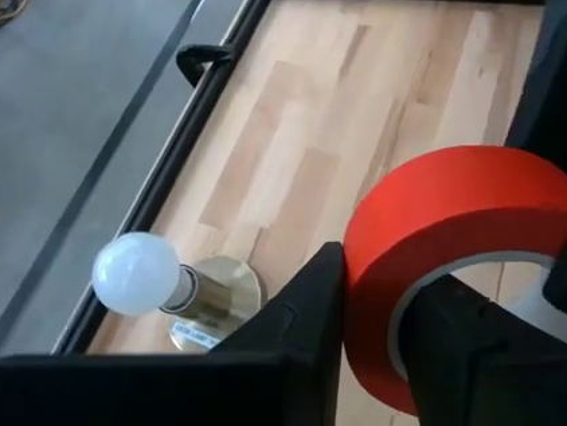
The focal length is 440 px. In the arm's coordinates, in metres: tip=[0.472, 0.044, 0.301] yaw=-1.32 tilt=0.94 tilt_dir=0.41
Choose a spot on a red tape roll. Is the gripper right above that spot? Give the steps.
Red tape roll: pixel (485, 233)
Where the gripper would land: (369, 263)
Error right in the image ≈ 0.025 m
Error up in the image ≈ -0.007 m (as if seen from straight overhead; perspective puts the point's pixel above the landing spot)
Image right, in the arm's axes = (cos(yaw), sin(yaw)) = (cos(-1.32), sin(-1.32)) = (0.248, -0.969)
Image up, in the arm's axes = (-sin(yaw), cos(yaw)) = (0.969, 0.248)
Move = error right · image right + error up · image up = 0.025 · (0.248, -0.969) + (-0.007) · (0.969, 0.248) = (-0.001, -0.026) m
New position = tip + move = (0.472, 0.044) + (-0.001, -0.026) = (0.471, 0.018) m
Distance to move = √((-0.001)² + (-0.026)²) = 0.026 m
Lined up (within 0.02 m)? 0.026 ≥ 0.02, so no
